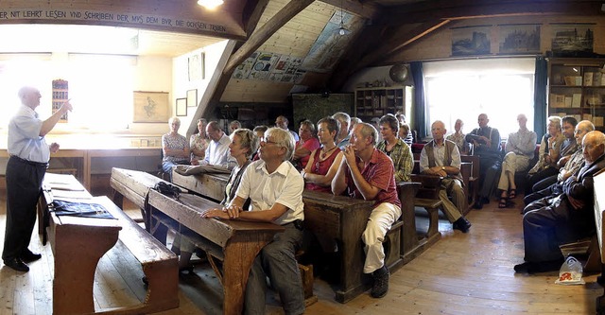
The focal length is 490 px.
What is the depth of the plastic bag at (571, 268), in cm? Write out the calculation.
Edges: (554, 282), (584, 282)
Physical size ≈ 22.3 cm
Size in pixels = 584 - 554 = 30 px
Distance = focal length × physical size / size in pixels = 490 × 22.3 / 30 = 364.2 cm
